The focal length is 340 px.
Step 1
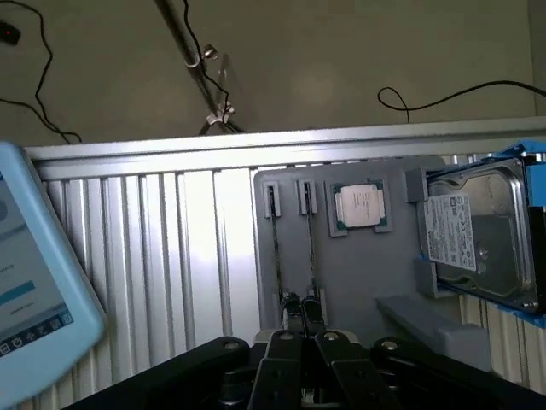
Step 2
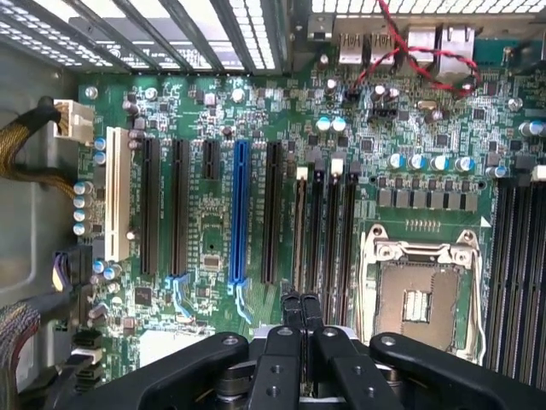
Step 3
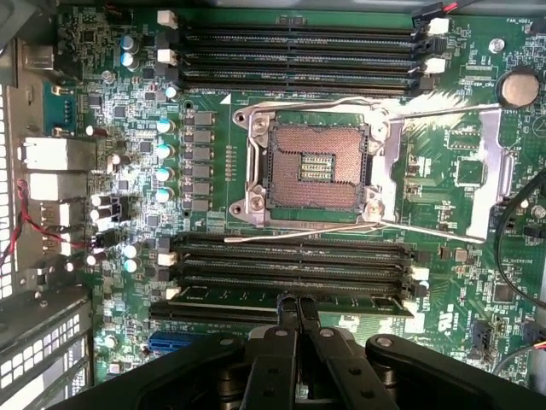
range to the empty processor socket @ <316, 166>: 8 inches
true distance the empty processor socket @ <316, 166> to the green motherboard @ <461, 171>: 3 inches
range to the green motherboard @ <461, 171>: 8 inches
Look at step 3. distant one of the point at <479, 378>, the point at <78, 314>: the point at <78, 314>
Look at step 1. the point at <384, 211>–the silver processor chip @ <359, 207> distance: 1 inch
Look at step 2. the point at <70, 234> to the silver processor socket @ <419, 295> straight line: 9 inches
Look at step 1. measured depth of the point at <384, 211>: 13 inches
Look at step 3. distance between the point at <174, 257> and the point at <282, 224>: 3 inches
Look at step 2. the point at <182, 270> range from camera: 9 inches
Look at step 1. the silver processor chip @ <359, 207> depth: 13 inches
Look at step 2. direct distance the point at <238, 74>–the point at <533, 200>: 8 inches
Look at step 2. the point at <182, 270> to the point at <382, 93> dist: 7 inches
